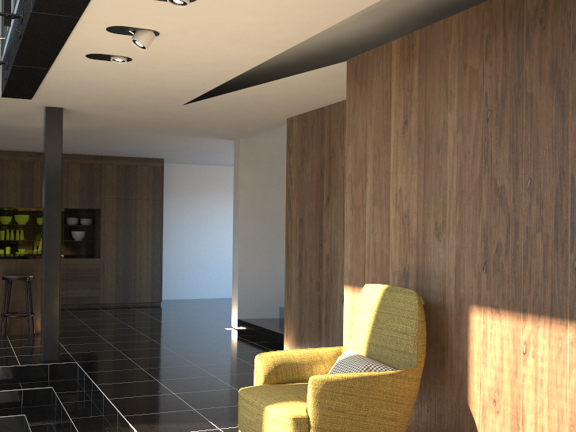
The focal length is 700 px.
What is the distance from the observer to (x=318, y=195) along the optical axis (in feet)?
24.1

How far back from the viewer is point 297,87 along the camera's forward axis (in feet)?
20.6

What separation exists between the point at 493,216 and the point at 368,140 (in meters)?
1.36

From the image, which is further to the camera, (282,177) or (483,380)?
(282,177)

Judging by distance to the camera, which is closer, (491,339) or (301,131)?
(491,339)

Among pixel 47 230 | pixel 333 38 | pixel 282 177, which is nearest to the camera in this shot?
pixel 333 38

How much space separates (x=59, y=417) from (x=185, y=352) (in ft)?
6.12

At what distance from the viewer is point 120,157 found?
12.5 meters

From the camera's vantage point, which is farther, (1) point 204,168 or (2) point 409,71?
(1) point 204,168

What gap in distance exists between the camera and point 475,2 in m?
4.94

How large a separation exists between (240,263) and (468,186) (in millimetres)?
6170

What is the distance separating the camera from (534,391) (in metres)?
3.54

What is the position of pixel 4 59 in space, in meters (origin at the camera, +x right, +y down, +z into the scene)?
(-2.62, -1.45, 6.38)

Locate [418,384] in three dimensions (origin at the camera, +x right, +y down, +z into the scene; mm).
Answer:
(730, 946, 3969)

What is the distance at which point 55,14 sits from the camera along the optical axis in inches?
161

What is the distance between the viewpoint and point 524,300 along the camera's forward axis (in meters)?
3.61

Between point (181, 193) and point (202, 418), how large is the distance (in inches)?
355

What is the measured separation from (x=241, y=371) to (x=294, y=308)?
42.7 inches

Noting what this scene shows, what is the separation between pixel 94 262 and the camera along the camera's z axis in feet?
40.3

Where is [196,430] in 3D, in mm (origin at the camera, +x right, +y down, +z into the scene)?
(-646, 1516, 4939)

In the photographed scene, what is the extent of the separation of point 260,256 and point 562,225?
681 cm

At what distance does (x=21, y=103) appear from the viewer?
281 inches

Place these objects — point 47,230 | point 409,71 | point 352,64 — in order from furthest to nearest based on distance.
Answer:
point 47,230 > point 352,64 > point 409,71
